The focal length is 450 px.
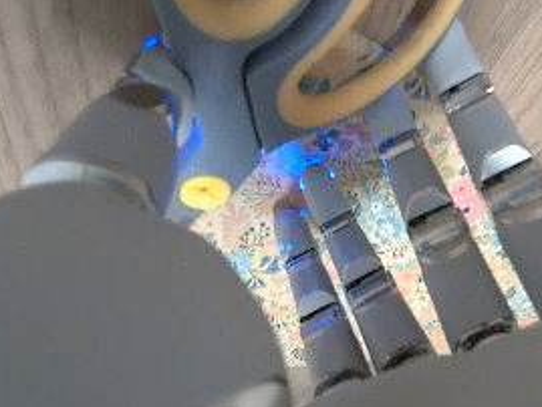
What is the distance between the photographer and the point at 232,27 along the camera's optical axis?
0.350 ft

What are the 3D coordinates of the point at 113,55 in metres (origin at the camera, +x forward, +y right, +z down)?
(0.129, -0.039, -0.035)

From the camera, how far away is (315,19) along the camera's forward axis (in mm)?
110

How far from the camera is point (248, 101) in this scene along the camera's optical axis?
119 millimetres

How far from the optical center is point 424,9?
123 millimetres

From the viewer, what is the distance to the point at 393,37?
0.130m

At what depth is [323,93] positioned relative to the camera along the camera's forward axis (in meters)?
0.127

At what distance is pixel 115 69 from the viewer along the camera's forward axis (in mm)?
133

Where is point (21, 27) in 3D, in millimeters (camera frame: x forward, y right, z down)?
(121, -56, -37)

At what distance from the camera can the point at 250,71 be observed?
0.372 feet

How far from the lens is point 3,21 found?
11.9 cm

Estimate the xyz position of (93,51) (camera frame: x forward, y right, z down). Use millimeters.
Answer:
(128, -43, -35)
